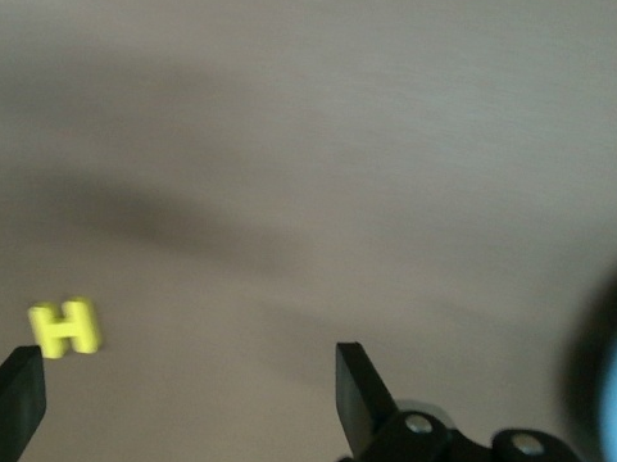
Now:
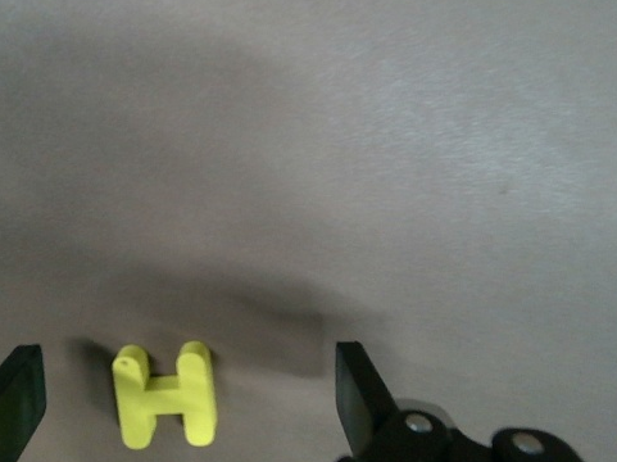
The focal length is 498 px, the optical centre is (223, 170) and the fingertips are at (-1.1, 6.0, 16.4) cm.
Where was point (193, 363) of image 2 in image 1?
[79, 307]
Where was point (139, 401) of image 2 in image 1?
[49, 330]
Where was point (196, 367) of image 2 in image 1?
[81, 309]
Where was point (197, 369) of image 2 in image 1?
[82, 311]
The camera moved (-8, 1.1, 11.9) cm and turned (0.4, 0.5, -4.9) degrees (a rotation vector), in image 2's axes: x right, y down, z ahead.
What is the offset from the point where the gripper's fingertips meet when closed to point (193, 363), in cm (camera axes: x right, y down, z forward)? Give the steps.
In image 1: (79, 307)
Lens distortion: small
With the camera's turn undone = (79, 307) rotated by (-0.4, -0.5, 4.9) degrees = (63, 298)
Disparity in x = 63 − 193 = -130 px
Pixels from centre = 63 − 223 = -160 px
Depth = (focal length × move right − pixels from centre × move ahead) ÷ disparity = (498 × (-8) − (-160) × 11.9) ÷ (-130) = (-3984 − (-1904)) ÷ (-130) = -2080 ÷ (-130) = 16.0 cm
Right of the camera = (x − centre x) × depth ÷ focal length = (193 − 223) × 16.0 ÷ 498 = -1.0 cm
Down from the camera = (y − centre y) × depth ÷ focal length = (363 − 170) × 16.0 ÷ 498 = 6.2 cm
From the fingertips = (right, down, depth) − fingertips = (-1.0, 6.2, 16.0) − (-1.1, 6.0, 16.4) = (0.1, 0.2, -0.4) cm
Would the fingertips close on that exact spot? yes
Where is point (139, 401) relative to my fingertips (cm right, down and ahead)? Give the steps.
In image 1: (49, 330)
Lens distortion: small
With the camera's turn undone = (49, 330) rotated by (-0.4, -0.5, 4.9) degrees = (30, 319)
Disparity in x = 30 − 139 = -109 px
Pixels from centre = 30 − 223 = -193 px
Depth = (focal length × move right − pixels from centre × move ahead) ÷ disparity = (498 × (-8) − (-193) × 11.9) ÷ (-109) = (-3984 − (-2296.7)) ÷ (-109) = -1687.3 ÷ (-109) = 15.5 cm
Right of the camera = (x − centre x) × depth ÷ focal length = (139 − 223) × 15.5 ÷ 498 = -2.6 cm
Down from the camera = (y − centre y) × depth ÷ focal length = (401 − 170) × 15.5 ÷ 498 = 7.2 cm
From the fingertips = (right, down, depth) − fingertips = (-2.6, 7.2, 15.5) − (-1.1, 6.0, 16.4) = (-1.5, 1.2, -0.9) cm
Would the fingertips close on that exact spot? maybe
